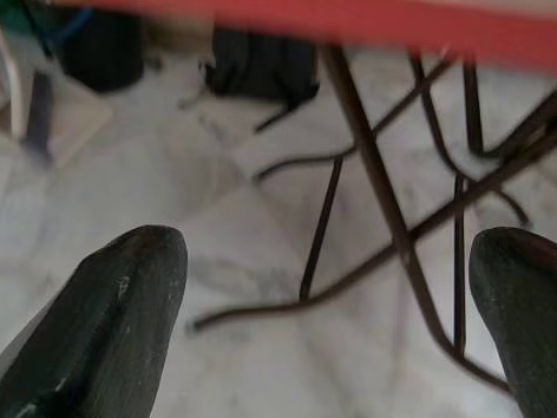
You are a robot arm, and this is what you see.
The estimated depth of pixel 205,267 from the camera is 976mm.
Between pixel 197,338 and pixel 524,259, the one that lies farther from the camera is pixel 197,338.
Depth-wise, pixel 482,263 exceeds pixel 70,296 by 25mm.
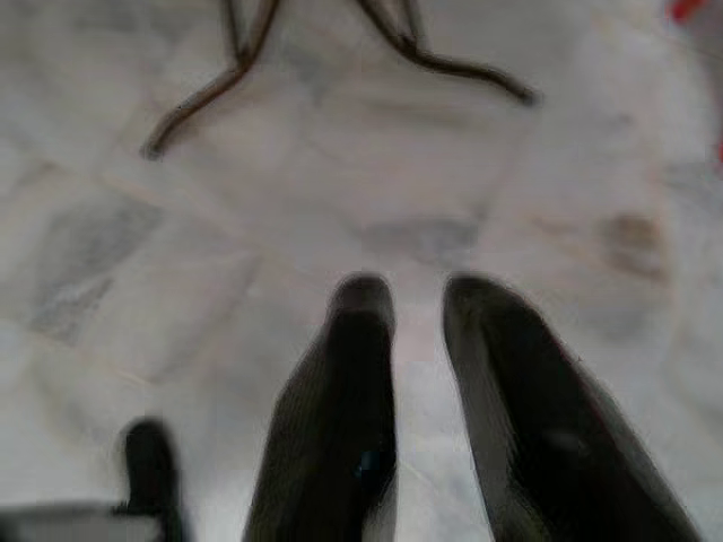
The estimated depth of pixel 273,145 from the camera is 806mm.
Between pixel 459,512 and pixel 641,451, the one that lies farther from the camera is pixel 459,512.
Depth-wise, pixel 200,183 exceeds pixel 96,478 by 141mm.
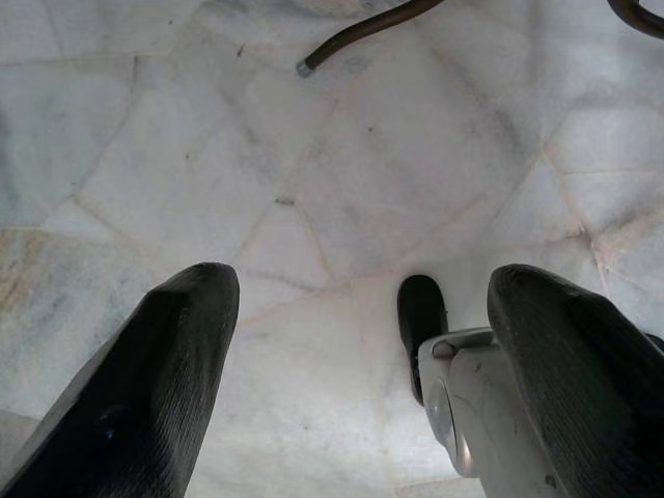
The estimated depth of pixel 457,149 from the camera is 671mm.
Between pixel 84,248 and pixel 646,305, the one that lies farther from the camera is pixel 84,248.
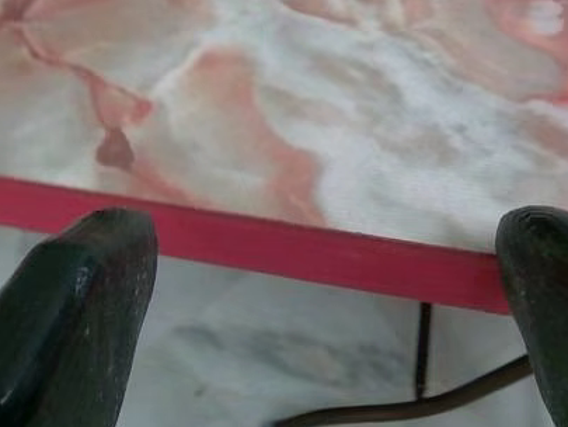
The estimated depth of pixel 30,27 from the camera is 189mm.
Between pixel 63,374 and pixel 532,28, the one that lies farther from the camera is pixel 532,28.
